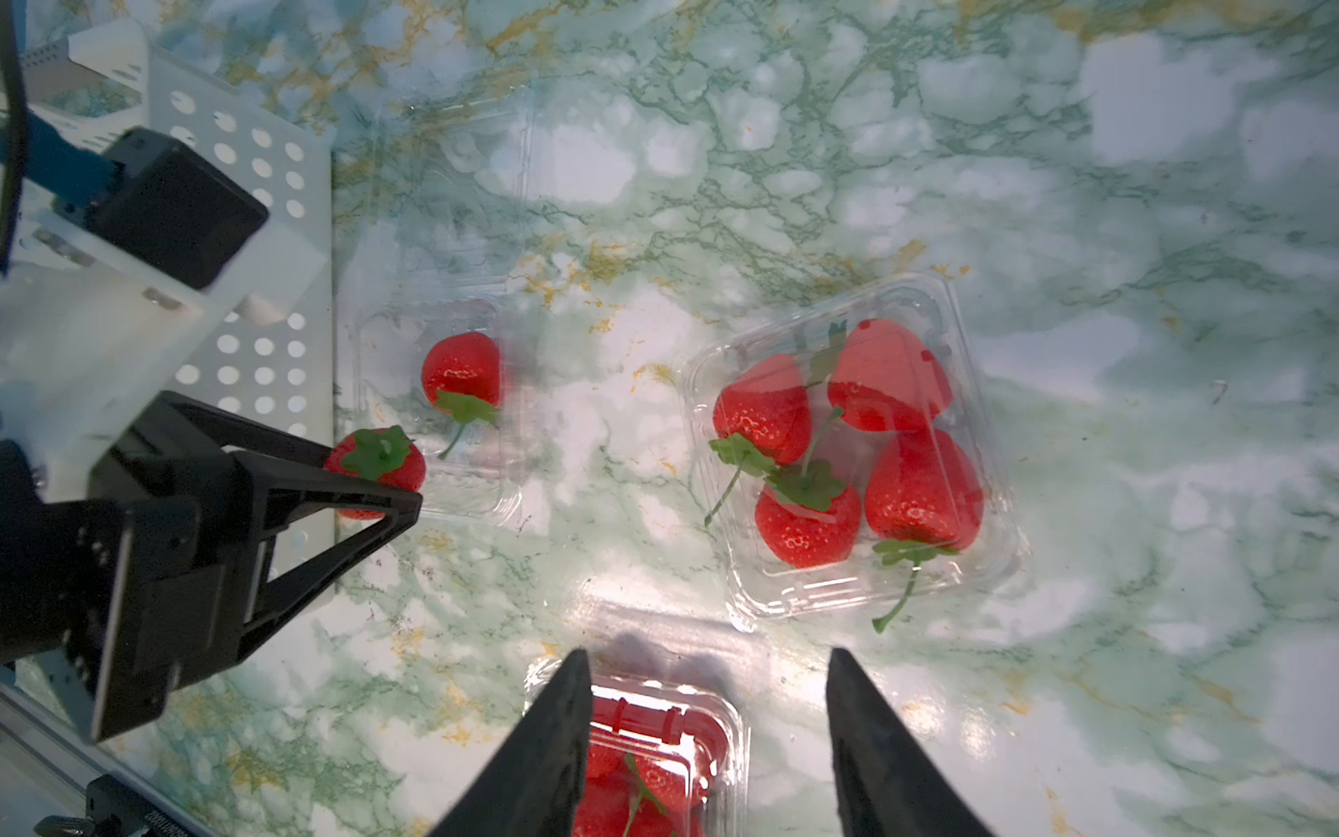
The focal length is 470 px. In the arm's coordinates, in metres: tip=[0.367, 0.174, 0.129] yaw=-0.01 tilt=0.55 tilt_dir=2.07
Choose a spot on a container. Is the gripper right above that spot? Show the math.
Container: at (774, 588)
Spot straight below the gripper: (762, 553)
Error right in the image ≈ 0.000 m
Error up in the image ≈ -0.022 m
Image right, in the arm's axes = (cos(yaw), sin(yaw)) = (cos(-0.01), sin(-0.01)) = (1.000, -0.010)
Image up, in the arm's axes = (-sin(yaw), cos(yaw)) = (0.010, 1.000)
Move = error right × image right + error up × image up = 0.000 × (1.000, -0.010) + (-0.022) × (0.010, 1.000) = (0.000, -0.022) m
Target = tip + move = (0.367, 0.174) + (0.000, -0.022) = (0.367, 0.152) m
Distance to move = √(0.000² + (-0.022)²) = 0.022 m
Lined up (within 0.02 m)? 0.022 ≥ 0.02, so no
